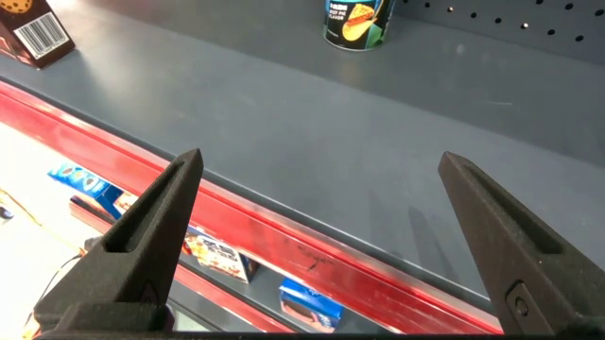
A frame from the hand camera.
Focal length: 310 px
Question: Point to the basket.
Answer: I can't spot any basket.

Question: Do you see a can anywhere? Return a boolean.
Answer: True

